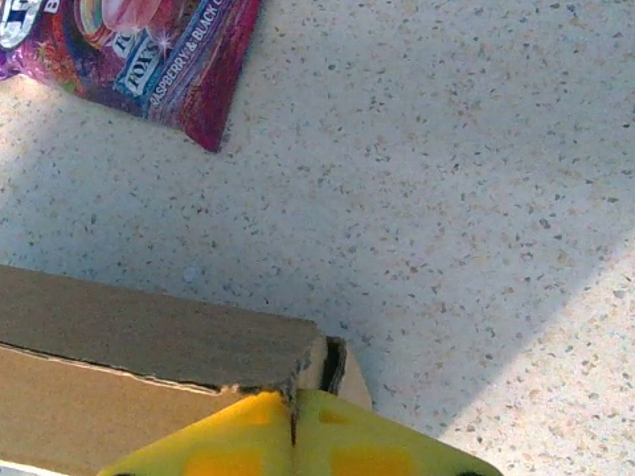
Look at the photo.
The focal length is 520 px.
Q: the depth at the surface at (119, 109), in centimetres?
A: 25.9 cm
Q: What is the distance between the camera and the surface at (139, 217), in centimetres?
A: 26.6 cm
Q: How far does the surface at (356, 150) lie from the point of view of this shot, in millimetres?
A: 247 mm
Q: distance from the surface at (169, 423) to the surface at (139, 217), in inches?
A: 7.2 in
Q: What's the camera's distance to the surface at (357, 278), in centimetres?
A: 24.1 cm
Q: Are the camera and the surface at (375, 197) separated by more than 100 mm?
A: Yes
